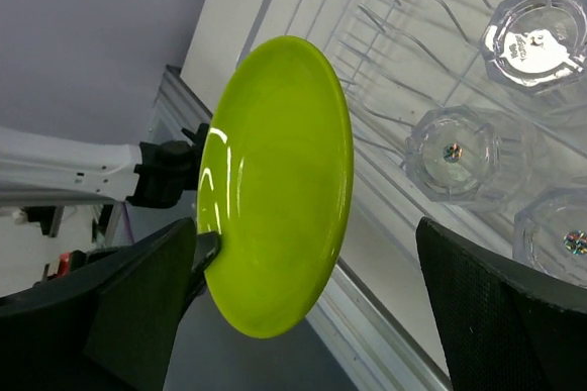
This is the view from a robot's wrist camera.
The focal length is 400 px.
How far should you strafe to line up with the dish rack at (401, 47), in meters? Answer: Should be 0.101 meters to the right.
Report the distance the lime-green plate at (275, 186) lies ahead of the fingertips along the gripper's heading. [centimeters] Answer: Something like 4.5 centimeters.
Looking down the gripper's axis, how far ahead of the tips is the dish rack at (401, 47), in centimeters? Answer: 28.3 centimeters more.
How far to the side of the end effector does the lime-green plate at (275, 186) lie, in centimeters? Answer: It comes to 1.6 centimeters to the left.
